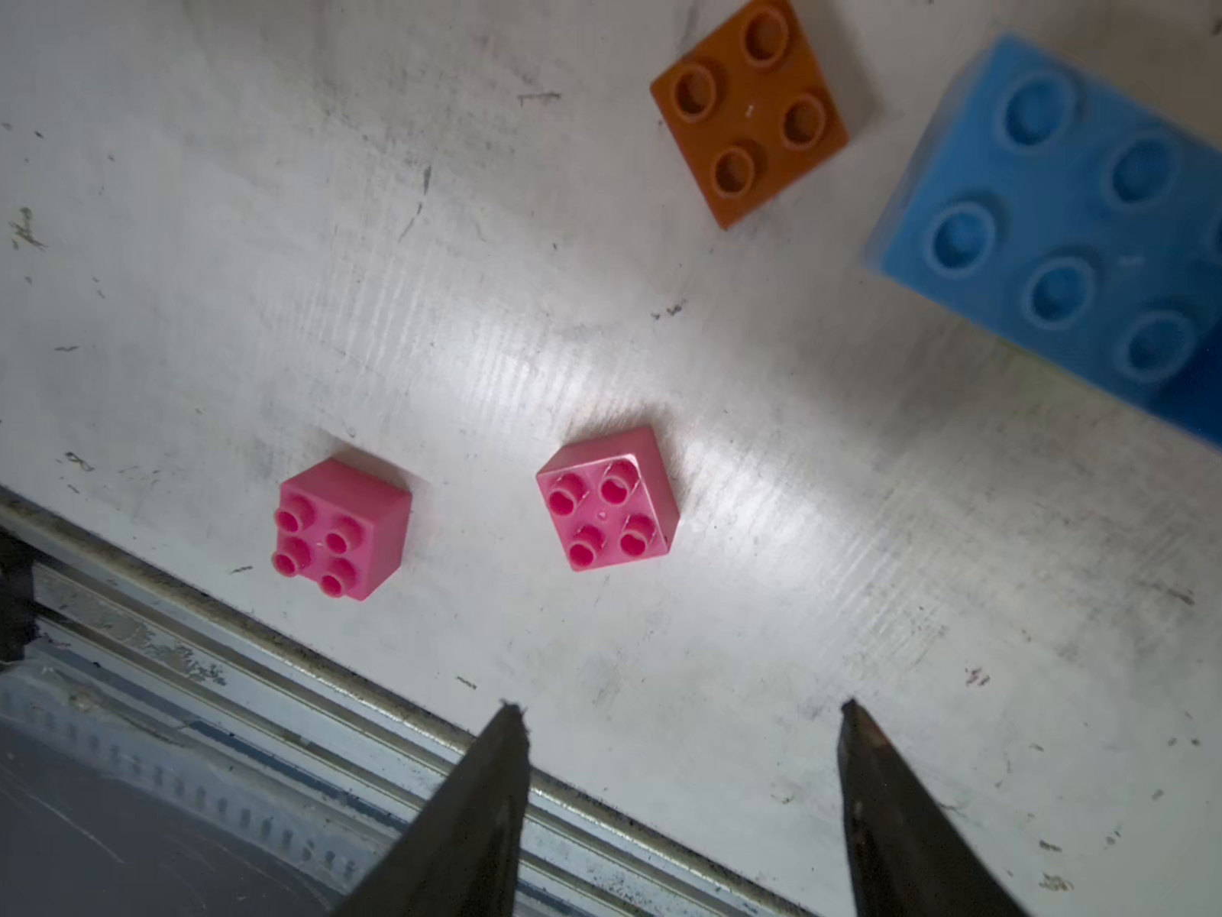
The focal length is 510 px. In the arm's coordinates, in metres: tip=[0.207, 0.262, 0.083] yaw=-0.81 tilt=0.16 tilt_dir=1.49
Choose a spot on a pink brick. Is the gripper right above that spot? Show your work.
Pink brick: pixel (343, 513)
Where the gripper would land: (713, 530)
Gap right in the image ≈ -0.116 m
Gap up in the image ≈ 0.006 m
Image right, in the arm's axes = (cos(yaw), sin(yaw)) = (cos(-0.81), sin(-0.81)) = (0.689, -0.724)
Image up, in the arm's axes = (-sin(yaw), cos(yaw)) = (0.724, 0.689)
Move = gap right * image right + gap up * image up = -0.116 * (0.689, -0.724) + 0.006 * (0.724, 0.689) = (-0.076, 0.088) m
New position = tip + move = (0.207, 0.262) + (-0.076, 0.088) = (0.131, 0.350) m
Length of the move = sqrt((-0.076)^2 + 0.088^2) = 0.116 m
Lined up (within 0.02 m)? 0.116 >= 0.02, so no
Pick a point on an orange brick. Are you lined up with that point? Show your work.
Orange brick: pixel (745, 100)
Where the gripper would land: (713, 530)
Gap right in the image ≈ 0.005 m
Gap up in the image ≈ 0.108 m
Image right, in the arm's axes = (cos(yaw), sin(yaw)) = (cos(-0.81), sin(-0.81)) = (0.689, -0.724)
Image up, in the arm's axes = (-sin(yaw), cos(yaw)) = (0.724, 0.689)
Move = gap right * image right + gap up * image up = 0.005 * (0.689, -0.724) + 0.108 * (0.724, 0.689) = (0.082, 0.071) m
New position = tip + move = (0.207, 0.262) + (0.082, 0.071) = (0.289, 0.333) m
Length of the move = sqrt(0.082^2 + 0.071^2) = 0.108 m
Lined up (within 0.02 m)? 0.108 >= 0.02, so no
